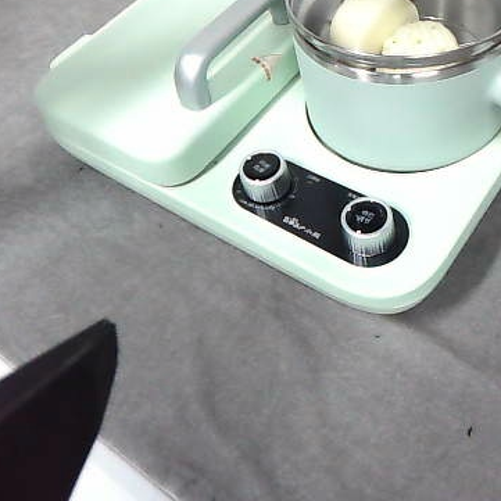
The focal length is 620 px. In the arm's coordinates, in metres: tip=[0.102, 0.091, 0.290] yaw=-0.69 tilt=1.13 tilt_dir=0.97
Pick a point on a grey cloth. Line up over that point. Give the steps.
Grey cloth: pixel (268, 401)
Spot straight below the gripper: below the picture
Gap right in the picture ≈ -0.080 m
Gap up in the picture ≈ 0.110 m
Picture right, in the arm's axes = (cos(yaw), sin(yaw)) = (cos(-0.69), sin(-0.69)) = (0.771, -0.637)
Picture up, in the arm's axes = (-sin(yaw), cos(yaw)) = (0.637, 0.771)
Move = gap right × picture right + gap up × picture up = -0.080 × (0.771, -0.637) + 0.110 × (0.637, 0.771) = (0.008, 0.136) m
Goal = tip + move = (0.102, 0.091) + (0.008, 0.136) = (0.110, 0.227) m
Distance to move = √(0.008² + 0.136²) = 0.136 m
Lined up before moving (within 0.02 m)? 0.136 ≥ 0.02, so no
